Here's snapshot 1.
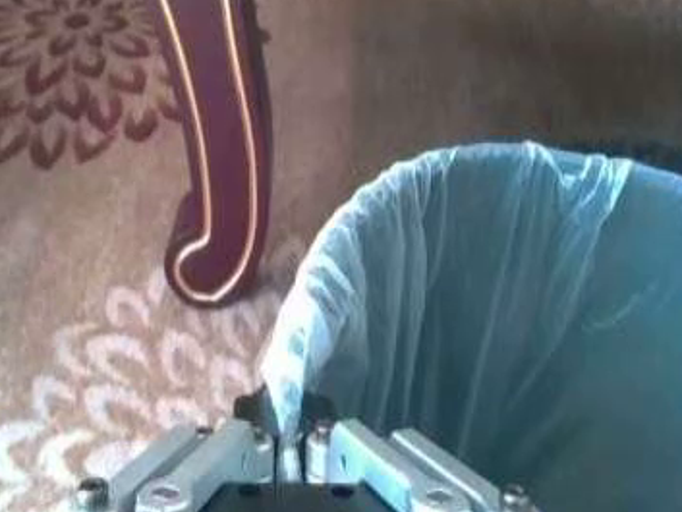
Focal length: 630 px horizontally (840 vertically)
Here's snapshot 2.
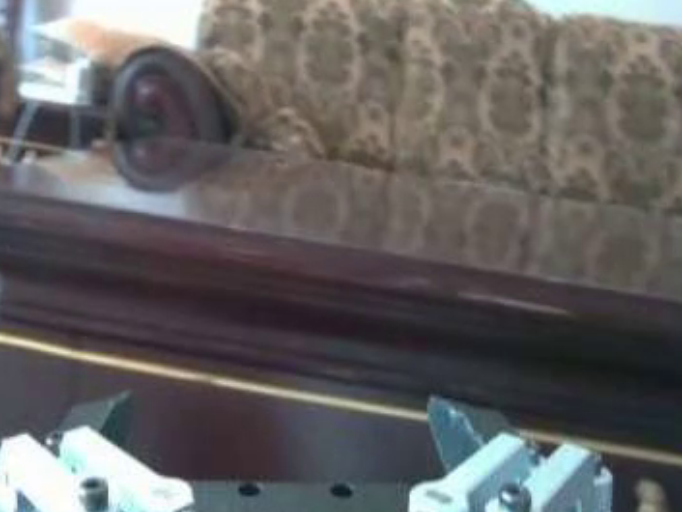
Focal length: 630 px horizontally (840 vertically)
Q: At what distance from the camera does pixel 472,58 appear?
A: 2331 mm
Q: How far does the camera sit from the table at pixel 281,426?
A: 577 mm
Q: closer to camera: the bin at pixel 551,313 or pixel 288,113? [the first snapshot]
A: the bin at pixel 551,313
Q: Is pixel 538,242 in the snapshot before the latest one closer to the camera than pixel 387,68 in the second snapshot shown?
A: yes
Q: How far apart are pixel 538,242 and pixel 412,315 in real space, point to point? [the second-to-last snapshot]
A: 54 mm
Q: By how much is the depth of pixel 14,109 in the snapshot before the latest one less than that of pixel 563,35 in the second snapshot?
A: 1621 mm
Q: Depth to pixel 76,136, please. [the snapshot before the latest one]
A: 734 mm
